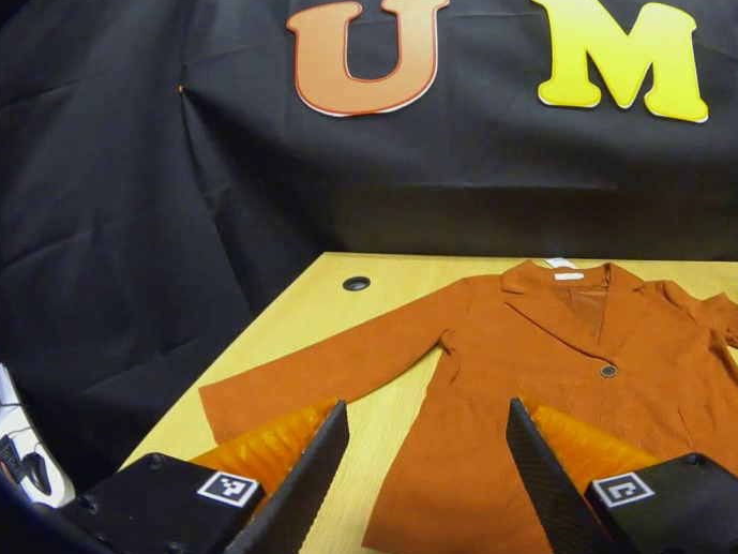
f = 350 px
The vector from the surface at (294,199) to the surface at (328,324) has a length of 34 centimeters.
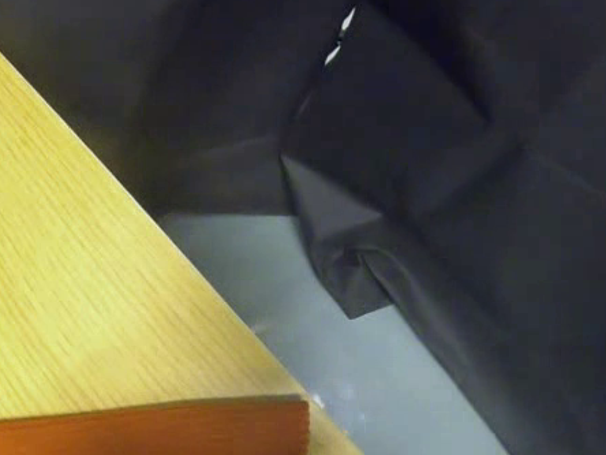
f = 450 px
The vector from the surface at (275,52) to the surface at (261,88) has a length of 6 centimeters.
